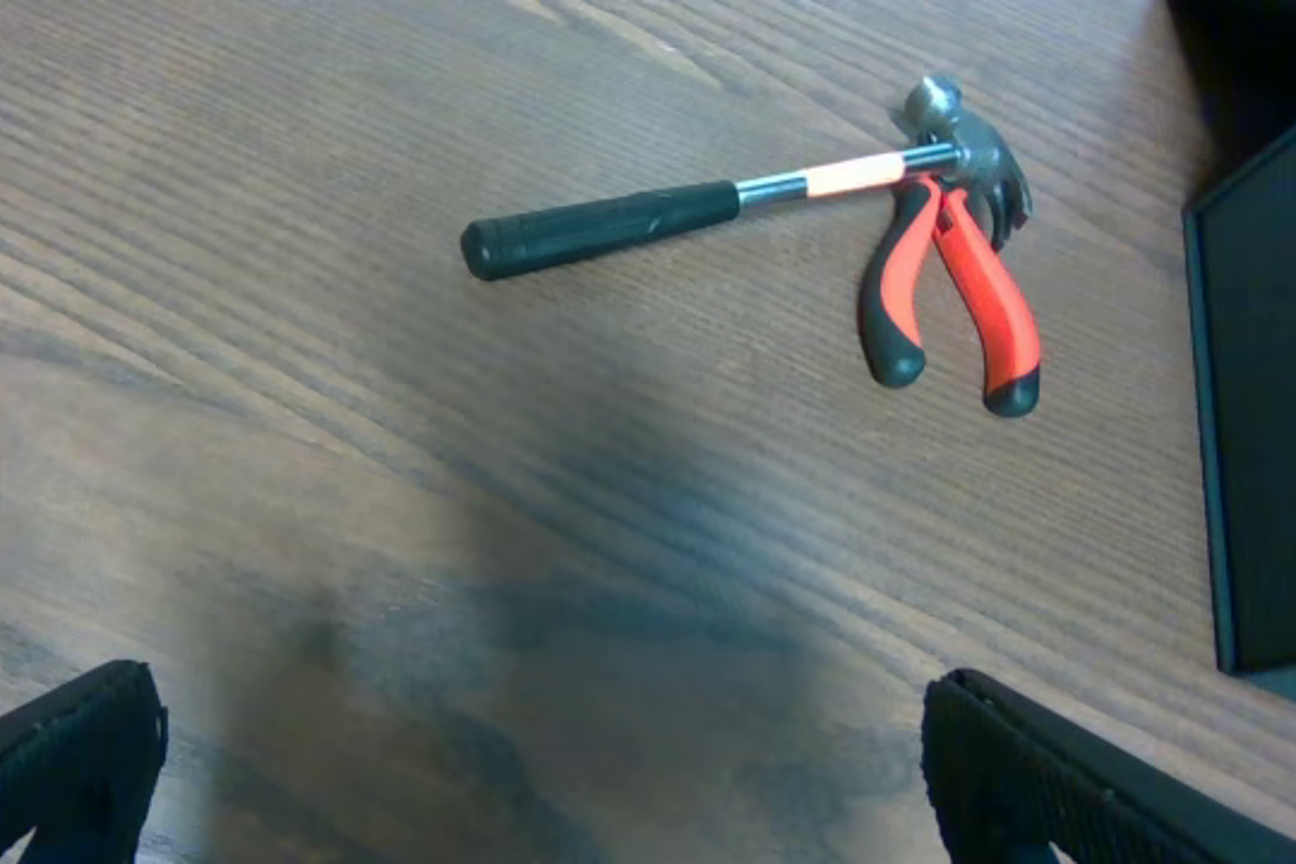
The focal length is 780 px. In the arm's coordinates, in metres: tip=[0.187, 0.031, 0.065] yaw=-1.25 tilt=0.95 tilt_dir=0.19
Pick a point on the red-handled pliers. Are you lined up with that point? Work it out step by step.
Red-handled pliers: at (932, 214)
Going straight down, the gripper lands at: (476, 763)
Offset right in the picture ≈ 0.135 m
Offset up in the picture ≈ 0.161 m
Picture right, in the arm's axes = (cos(yaw), sin(yaw)) = (cos(-1.25), sin(-1.25)) = (0.315, -0.949)
Picture up, in the arm's axes = (-sin(yaw), cos(yaw)) = (0.949, 0.315)
Move = offset right × picture right + offset up × picture up = 0.135 × (0.315, -0.949) + 0.161 × (0.949, 0.315) = (0.195, -0.077) m
Goal = tip + move = (0.187, 0.031) + (0.195, -0.077) = (0.382, -0.046) m
Length of the move = √(0.195² + (-0.077)²) = 0.210 m
Lined up (within 0.02 m)? 0.210 ≥ 0.02, so no
